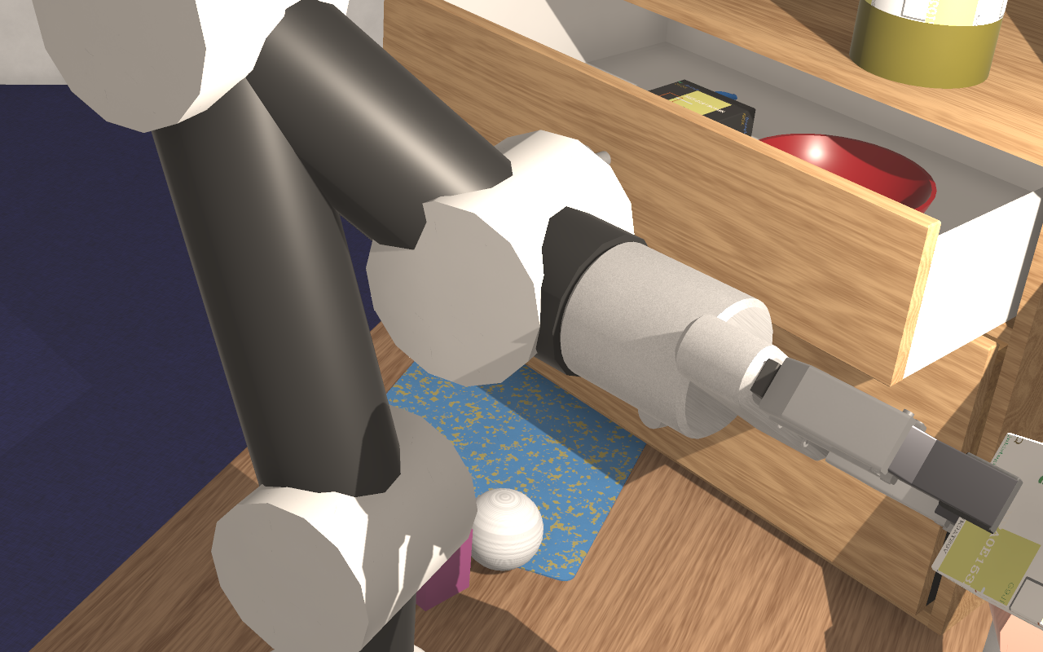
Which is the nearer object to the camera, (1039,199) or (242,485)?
(1039,199)

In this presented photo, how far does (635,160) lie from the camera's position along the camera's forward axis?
2.928ft

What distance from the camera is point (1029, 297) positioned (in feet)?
2.791

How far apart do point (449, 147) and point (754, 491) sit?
1.533 ft

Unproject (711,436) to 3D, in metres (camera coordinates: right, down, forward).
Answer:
(0.142, 0.082, 1.074)

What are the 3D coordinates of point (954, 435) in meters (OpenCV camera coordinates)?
(0.272, 0.069, 0.907)

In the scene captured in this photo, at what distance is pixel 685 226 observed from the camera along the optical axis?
34.53 inches

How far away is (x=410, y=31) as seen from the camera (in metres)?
1.023

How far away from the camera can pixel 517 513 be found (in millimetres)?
979

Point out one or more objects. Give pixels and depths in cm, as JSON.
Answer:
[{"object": "ball", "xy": [505, 530], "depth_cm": 97.3}]

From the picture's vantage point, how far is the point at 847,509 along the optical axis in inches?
39.15

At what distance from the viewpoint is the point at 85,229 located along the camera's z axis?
2756 mm

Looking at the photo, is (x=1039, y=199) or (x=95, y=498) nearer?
(x=1039, y=199)

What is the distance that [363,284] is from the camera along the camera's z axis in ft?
8.689

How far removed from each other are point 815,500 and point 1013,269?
0.799ft

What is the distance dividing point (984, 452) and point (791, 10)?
32.8cm

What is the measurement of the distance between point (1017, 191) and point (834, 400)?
0.536 meters

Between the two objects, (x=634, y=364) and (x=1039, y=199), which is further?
(x=1039, y=199)
